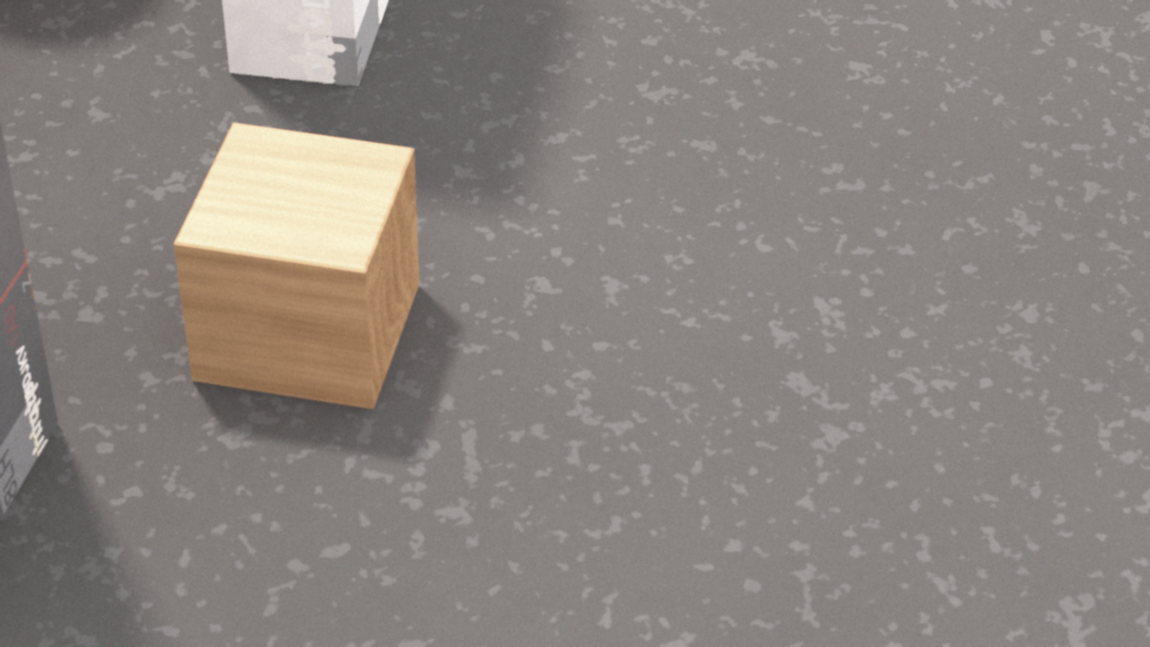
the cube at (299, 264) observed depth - 53cm.
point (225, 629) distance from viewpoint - 51cm.
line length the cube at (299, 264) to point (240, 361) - 4cm.
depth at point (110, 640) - 51cm.
